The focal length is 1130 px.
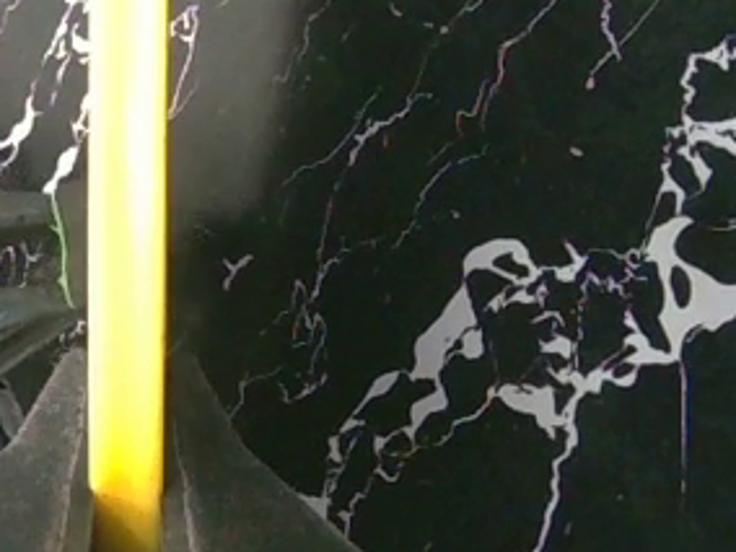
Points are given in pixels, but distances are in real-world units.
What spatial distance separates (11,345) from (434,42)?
160 millimetres

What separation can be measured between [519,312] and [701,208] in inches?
2.14

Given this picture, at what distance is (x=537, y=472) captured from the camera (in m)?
0.312

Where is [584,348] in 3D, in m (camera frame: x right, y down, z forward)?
(0.053, 0.018, 0.304)

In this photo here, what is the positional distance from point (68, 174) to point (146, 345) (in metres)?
0.355

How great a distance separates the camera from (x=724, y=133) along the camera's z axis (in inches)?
11.15

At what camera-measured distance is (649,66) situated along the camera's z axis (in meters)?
0.293

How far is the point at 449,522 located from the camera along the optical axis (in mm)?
328

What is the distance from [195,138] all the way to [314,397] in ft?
0.332

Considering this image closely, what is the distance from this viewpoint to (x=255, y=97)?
372 mm

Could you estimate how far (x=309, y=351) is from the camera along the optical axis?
0.359 metres

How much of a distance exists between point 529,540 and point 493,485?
0.017 metres

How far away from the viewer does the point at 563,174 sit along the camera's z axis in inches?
12.10

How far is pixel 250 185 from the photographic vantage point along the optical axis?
0.373 meters

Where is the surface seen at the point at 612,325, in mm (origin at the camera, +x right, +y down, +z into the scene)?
(59, 12, 300)

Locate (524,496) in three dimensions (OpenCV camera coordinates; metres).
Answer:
(0.040, 0.058, 0.315)

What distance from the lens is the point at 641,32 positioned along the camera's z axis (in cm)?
29.4
